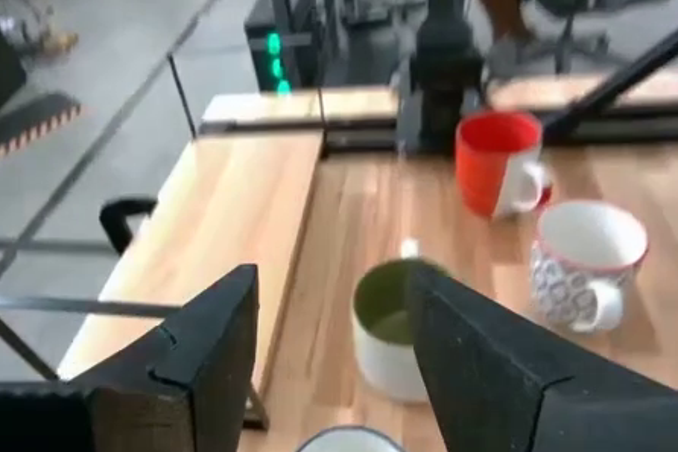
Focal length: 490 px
Measured from the camera, the red-and-white patterned mug near [590, 235] is 0.43 m away.
The maximum extent of the red-and-white patterned mug near [590, 235] is roughly 0.11 m.
